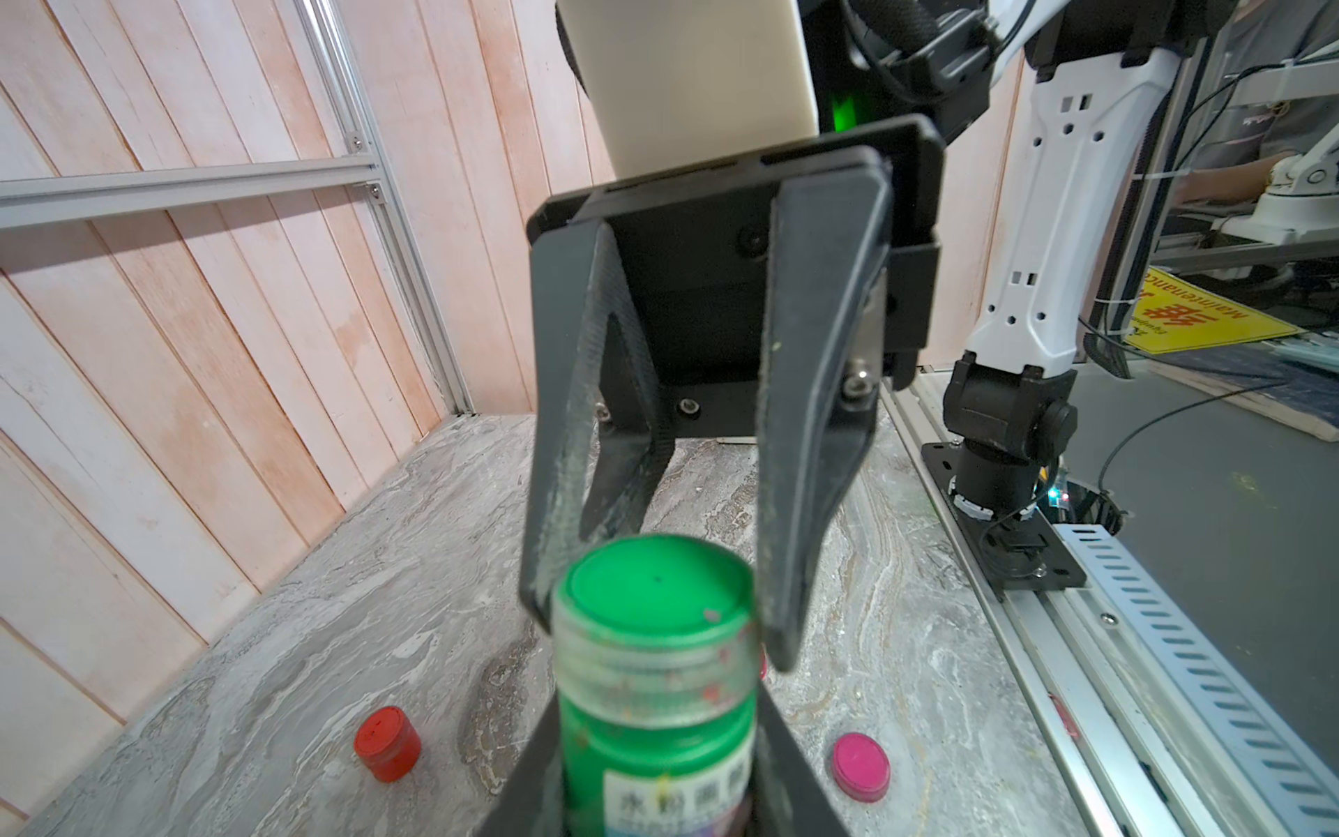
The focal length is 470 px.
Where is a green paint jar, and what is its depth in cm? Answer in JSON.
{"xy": [653, 602], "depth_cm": 6.5}
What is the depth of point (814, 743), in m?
0.311
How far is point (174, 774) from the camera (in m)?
0.355
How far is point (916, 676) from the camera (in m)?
0.337
